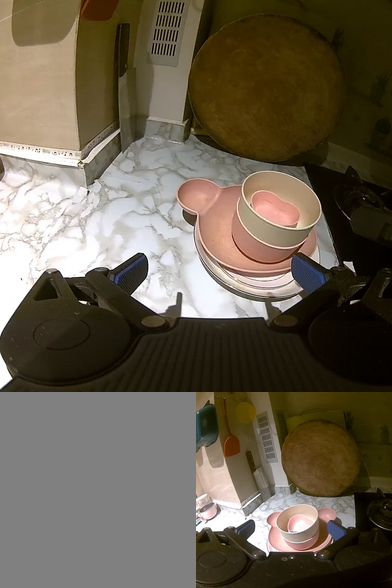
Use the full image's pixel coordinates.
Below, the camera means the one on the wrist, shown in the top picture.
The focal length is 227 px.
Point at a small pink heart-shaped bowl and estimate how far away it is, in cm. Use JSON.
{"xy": [275, 208], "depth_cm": 33.0}
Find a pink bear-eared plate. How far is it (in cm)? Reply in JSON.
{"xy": [210, 211], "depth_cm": 34.7}
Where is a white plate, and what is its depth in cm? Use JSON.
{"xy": [252, 288], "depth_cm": 28.2}
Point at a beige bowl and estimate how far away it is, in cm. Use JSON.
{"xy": [271, 223], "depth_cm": 24.7}
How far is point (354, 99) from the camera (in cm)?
58.0
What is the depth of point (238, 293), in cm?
29.3
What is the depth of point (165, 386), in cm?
3.6
